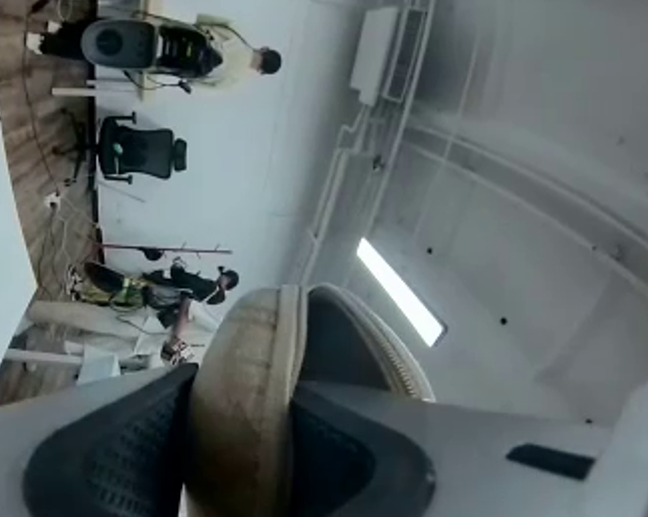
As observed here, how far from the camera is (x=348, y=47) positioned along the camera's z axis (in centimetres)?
303.0

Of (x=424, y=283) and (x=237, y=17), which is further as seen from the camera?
(x=424, y=283)

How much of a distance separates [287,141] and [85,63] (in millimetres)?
2381

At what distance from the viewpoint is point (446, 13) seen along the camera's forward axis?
2504 mm

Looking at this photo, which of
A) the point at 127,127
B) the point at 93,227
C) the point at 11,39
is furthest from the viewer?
the point at 93,227

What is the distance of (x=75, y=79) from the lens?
1.765 m

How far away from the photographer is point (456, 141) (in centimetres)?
268.5

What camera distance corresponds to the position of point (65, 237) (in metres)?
2.062

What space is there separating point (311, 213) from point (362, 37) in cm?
223.9

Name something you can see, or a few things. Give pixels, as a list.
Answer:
- tan shell (241,429)

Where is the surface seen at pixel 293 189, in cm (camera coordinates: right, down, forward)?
(-35.8, -87.5, 380.2)

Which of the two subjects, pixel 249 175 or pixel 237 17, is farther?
pixel 249 175

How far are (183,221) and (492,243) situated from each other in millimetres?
3313

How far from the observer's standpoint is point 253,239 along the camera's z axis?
402.3 cm

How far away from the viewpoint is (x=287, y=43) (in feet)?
9.067

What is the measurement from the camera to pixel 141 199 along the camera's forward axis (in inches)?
121.35

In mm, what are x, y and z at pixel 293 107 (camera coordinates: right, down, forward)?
(-269, -1705, 3193)

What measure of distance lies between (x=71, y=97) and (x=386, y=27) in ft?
9.937
